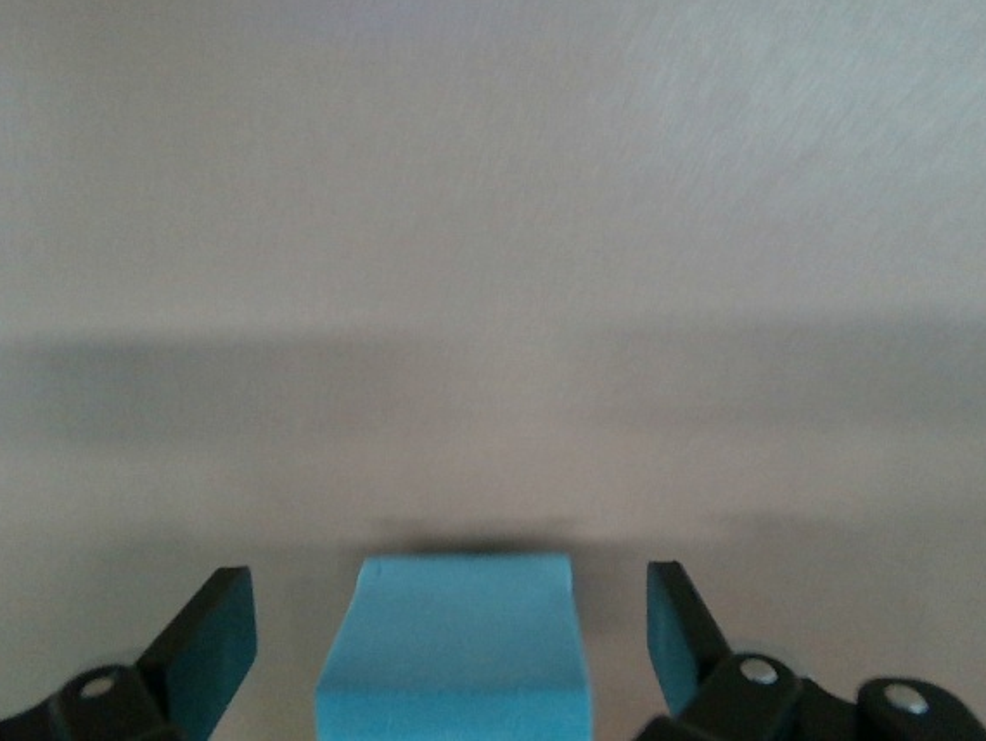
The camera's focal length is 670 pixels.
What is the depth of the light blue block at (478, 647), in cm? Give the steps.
Real size ≈ 5.9 cm
Opposite edges: (331, 647), (583, 647)
Apparent size = 583 − 331 = 252 px
Distance = focal length × real size / apparent size = 670 × 5.9 / 252 = 15.7 cm
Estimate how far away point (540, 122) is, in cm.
18.2
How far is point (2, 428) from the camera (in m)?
0.200
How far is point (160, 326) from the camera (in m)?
0.194
